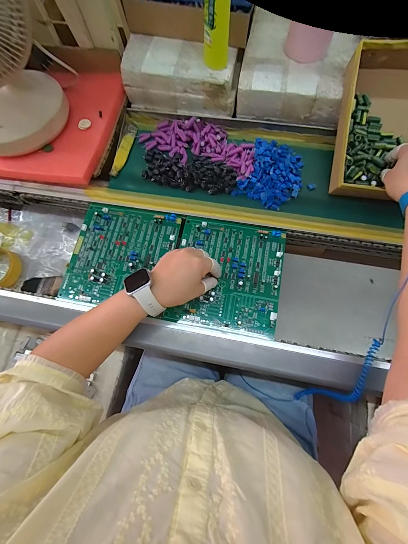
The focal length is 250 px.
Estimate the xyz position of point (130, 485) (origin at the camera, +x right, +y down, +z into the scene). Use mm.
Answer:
(-65, 188, 223)

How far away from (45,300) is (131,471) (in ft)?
1.006

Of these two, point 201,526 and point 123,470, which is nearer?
point 201,526

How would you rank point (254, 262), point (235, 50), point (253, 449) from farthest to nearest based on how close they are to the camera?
point (235, 50)
point (254, 262)
point (253, 449)

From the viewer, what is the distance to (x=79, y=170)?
0.445 meters

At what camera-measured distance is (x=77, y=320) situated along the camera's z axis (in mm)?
336

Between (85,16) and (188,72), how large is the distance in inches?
7.85

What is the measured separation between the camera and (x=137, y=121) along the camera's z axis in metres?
0.519

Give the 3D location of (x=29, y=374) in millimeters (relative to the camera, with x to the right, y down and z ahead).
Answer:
(-213, 126, 309)

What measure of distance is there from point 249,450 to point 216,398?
0.171 meters

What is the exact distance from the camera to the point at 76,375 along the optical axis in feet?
1.092

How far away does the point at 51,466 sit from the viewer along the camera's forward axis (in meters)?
0.239

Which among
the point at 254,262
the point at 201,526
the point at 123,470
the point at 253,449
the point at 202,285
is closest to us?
the point at 201,526

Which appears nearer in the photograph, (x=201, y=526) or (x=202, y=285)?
(x=201, y=526)

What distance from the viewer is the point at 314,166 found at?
0.472m

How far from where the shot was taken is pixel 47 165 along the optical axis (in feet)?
1.514

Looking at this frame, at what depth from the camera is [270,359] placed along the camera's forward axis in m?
0.372

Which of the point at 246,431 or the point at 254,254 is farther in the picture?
the point at 254,254

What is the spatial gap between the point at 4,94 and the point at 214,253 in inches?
18.83

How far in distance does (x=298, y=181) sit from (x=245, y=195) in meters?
0.099

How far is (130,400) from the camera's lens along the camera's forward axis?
526 mm

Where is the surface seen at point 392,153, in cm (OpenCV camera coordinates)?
(30.2, -18.9, 40.5)

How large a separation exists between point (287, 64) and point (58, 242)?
0.571 m
